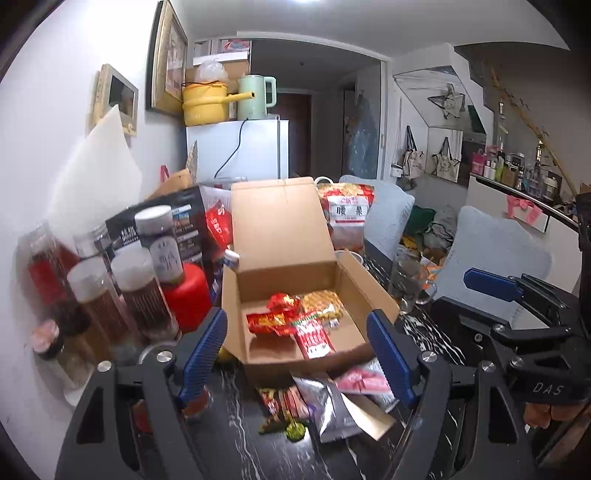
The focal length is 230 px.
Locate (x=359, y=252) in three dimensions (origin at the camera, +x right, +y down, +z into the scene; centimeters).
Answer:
(19.5, 0.8, 66.8)

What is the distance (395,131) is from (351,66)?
3.160 feet

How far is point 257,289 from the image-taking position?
19.88 inches

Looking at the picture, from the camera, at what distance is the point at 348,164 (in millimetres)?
2247

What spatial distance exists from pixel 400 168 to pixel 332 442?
7.301 feet

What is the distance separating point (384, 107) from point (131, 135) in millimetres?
2045

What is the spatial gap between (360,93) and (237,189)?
92.61 inches

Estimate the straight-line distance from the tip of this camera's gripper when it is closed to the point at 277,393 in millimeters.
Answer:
222

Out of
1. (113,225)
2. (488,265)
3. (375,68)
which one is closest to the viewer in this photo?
(113,225)

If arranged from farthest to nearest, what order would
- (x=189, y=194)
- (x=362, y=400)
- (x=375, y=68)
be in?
(x=375, y=68), (x=189, y=194), (x=362, y=400)

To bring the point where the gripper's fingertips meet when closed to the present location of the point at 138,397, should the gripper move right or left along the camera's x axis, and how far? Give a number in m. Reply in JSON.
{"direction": "left", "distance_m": 0.061}

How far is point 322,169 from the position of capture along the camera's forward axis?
142.56 inches

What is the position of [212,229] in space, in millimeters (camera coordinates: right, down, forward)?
(-177, -44, 465)

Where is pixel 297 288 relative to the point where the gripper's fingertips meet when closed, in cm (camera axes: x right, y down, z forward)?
(0.6, 5.7, 40.1)

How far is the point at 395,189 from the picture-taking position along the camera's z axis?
83.7cm

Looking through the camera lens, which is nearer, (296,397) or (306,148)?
(296,397)

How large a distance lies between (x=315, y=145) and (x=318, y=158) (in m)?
0.264

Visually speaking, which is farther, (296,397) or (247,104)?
(247,104)

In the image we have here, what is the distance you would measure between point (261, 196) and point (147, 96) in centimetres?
58.4

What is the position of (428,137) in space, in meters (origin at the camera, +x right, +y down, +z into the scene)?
(1.448, -1.217, 1.922)

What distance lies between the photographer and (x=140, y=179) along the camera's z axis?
505 millimetres

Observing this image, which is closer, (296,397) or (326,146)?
(296,397)

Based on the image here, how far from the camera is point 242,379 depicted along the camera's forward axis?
33.9 cm

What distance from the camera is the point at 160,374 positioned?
0.063 m

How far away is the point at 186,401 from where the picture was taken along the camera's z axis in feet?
0.202

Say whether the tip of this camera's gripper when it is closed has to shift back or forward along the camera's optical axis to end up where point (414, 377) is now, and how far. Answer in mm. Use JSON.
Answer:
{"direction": "back", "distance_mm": 65}

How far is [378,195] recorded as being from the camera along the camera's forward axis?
0.893m
